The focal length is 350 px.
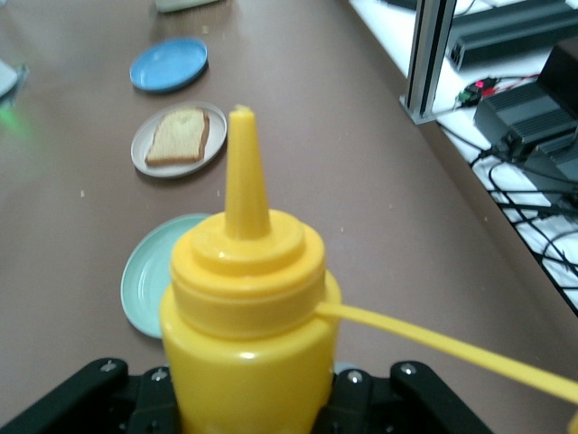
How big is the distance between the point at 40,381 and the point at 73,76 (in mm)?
800

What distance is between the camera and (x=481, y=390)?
0.402 m

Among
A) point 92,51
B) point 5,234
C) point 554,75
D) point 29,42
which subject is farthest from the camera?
point 29,42

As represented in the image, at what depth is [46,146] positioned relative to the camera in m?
0.787

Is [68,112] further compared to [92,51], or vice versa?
[92,51]

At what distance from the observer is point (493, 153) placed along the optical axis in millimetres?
566

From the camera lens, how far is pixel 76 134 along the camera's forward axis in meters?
0.796

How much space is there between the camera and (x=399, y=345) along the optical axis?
44.3 cm

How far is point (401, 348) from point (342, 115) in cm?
45.0

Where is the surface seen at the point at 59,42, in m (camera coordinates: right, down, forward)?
(-0.716, -0.542, 1.069)

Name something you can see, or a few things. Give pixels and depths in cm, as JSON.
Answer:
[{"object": "beige plate", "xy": [181, 171], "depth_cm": 64.8}, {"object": "yellow squeeze bottle", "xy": [248, 344], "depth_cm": 7.9}]

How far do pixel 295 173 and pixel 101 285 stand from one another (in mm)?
373

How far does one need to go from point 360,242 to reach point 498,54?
0.502 m

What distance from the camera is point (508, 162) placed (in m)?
0.559

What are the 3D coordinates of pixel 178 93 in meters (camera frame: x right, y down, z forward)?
(-0.267, -0.295, 0.822)

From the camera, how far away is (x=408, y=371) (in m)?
0.106

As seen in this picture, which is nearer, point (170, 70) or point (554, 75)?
point (554, 75)

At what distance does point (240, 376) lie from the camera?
3.08 inches
